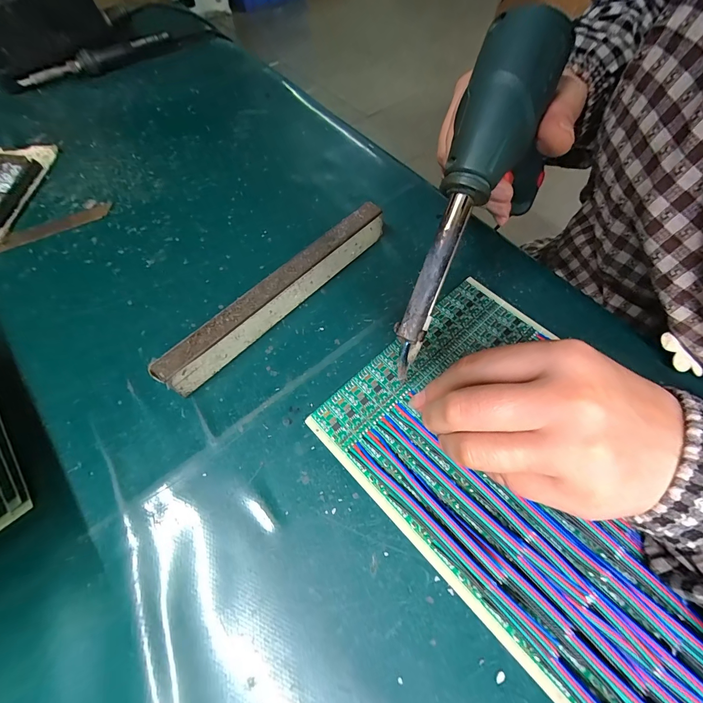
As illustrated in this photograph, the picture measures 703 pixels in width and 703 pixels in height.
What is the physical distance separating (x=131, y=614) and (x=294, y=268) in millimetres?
214

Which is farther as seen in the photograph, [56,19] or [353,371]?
[56,19]

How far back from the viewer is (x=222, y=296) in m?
0.264

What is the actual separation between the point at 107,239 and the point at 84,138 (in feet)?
0.563

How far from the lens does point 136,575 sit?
177mm

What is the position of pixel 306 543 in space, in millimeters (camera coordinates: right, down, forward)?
(-25, 104, 183)

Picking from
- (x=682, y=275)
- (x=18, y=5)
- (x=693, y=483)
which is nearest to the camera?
(x=693, y=483)

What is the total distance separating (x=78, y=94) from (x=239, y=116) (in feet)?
0.707

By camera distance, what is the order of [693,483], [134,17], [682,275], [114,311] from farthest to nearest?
[134,17]
[114,311]
[682,275]
[693,483]

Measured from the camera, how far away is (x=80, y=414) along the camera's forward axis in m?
0.219

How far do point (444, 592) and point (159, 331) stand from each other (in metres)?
0.246

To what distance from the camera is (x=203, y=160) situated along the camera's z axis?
13.68 inches

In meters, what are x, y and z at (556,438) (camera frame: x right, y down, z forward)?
(0.080, 0.034, 0.132)

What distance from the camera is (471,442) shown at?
148mm

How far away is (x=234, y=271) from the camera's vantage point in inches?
10.86

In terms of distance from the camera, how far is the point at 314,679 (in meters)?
0.157

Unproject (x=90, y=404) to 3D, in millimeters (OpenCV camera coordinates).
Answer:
(-172, 35, 222)

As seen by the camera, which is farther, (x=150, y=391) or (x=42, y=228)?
(x=42, y=228)

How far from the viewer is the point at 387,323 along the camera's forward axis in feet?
0.813

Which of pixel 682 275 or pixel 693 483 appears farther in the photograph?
pixel 682 275

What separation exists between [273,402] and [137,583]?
0.378 feet

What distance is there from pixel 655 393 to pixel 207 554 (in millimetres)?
232

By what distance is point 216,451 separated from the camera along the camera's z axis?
20.6 cm
